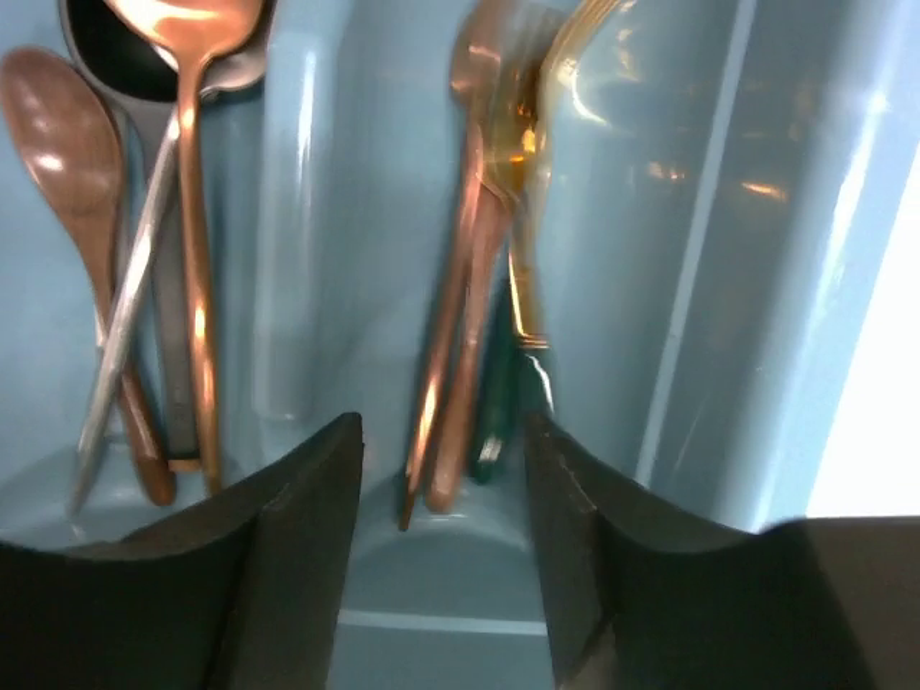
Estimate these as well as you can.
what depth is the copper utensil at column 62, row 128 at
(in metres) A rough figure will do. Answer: Approximately 0.17 m.
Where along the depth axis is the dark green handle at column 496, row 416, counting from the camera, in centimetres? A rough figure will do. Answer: 21 cm or so.
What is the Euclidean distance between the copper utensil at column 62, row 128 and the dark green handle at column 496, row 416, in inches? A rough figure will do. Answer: Roughly 7 in.
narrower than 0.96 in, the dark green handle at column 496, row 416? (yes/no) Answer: yes
